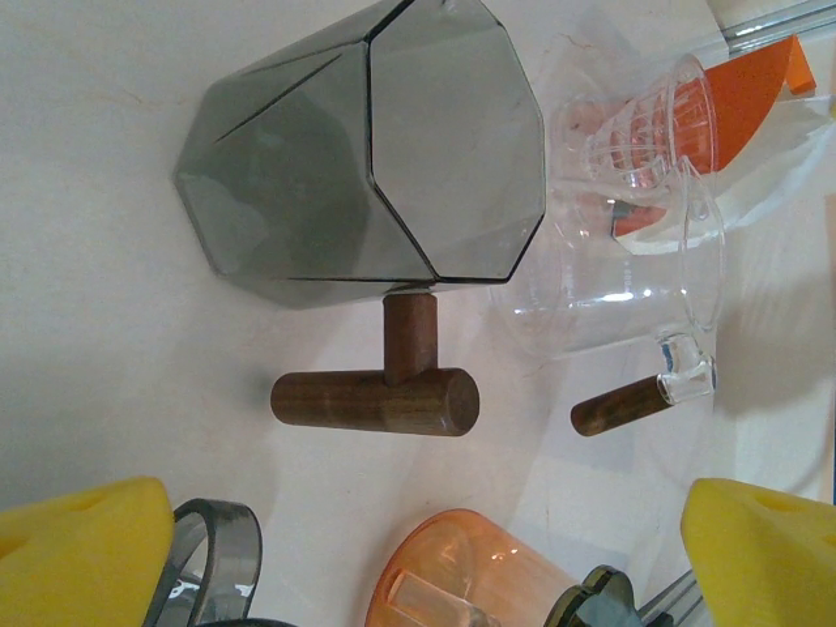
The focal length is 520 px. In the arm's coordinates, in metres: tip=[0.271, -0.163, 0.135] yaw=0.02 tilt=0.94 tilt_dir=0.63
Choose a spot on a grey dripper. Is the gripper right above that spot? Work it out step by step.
Grey dripper: at (372, 157)
Spot straight below the gripper: (163, 426)
Error right in the image ≈ 0.008 m
Error up in the image ≈ 0.072 m
Image right, in the arm's axes = (cos(yaw), sin(yaw)) = (cos(0.02), sin(0.02)) = (1.000, 0.020)
Image up, in the arm's axes = (-sin(yaw), cos(yaw)) = (-0.020, 1.000)
Move = error right * image right + error up * image up = 0.008 * (1.000, 0.020) + 0.072 * (-0.020, 1.000) = (0.007, 0.072) m
Goal = tip + move = (0.271, -0.163) + (0.007, 0.072) = (0.278, -0.091) m
Length of the move = sqrt(0.007^2 + 0.072^2) = 0.072 m
Lined up (within 0.02 m)? 0.072 >= 0.02, so no
